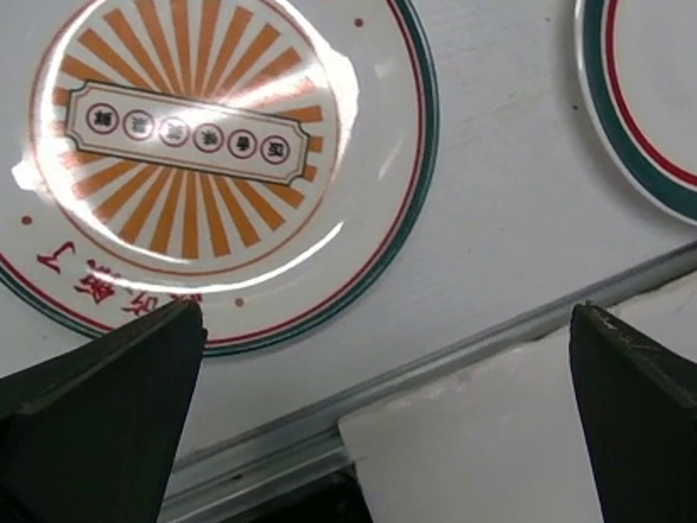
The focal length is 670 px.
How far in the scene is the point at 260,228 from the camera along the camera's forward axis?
0.870 ft

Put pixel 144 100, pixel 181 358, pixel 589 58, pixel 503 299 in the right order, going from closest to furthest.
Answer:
1. pixel 181 358
2. pixel 144 100
3. pixel 589 58
4. pixel 503 299

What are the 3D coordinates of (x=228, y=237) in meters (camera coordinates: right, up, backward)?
(-0.046, 0.010, -0.264)

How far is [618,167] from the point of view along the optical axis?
300 mm

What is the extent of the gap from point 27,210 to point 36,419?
7.07 inches

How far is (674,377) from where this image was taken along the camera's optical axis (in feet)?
0.311

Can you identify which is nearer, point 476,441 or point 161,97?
point 161,97

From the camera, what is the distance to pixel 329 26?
25.5 cm

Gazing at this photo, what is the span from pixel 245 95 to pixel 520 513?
229mm

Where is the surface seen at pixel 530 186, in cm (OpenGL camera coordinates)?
(8.3, 3.4, -29.4)

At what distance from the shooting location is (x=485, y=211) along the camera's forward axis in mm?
292

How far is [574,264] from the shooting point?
0.997 ft

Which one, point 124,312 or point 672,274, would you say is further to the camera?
point 672,274

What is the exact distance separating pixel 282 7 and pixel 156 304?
0.123 meters

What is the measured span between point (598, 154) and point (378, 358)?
0.138 metres

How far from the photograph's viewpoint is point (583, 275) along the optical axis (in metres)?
0.306

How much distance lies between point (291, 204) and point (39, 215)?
9.1 cm

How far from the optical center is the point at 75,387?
3.91 inches

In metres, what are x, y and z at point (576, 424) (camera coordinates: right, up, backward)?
(0.110, -0.078, -0.312)

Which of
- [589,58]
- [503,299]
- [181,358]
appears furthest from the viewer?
[503,299]

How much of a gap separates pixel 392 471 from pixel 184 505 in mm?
90

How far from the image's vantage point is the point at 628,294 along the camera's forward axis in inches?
12.29
